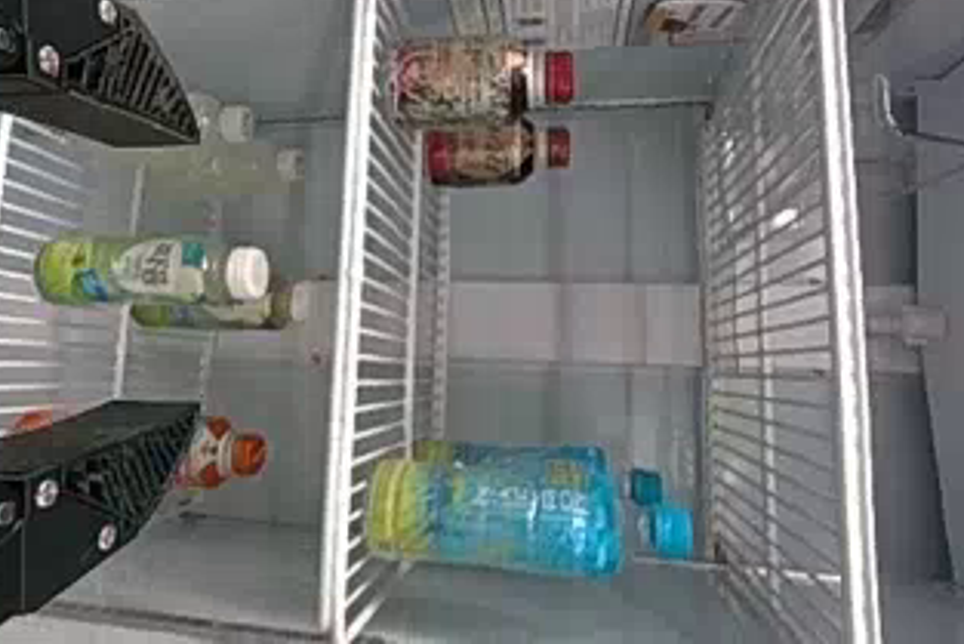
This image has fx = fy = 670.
How far away from the viewer does the green bottle seen at 180,269 sit in inches?
19.8 in

Before I do anything, I need to know how wide the green bottle seen at 180,269 is. I need it in inches.
1.9 in

Give me a length estimate for the green bottle seen at 180,269. I need it in inches.
7.2 in

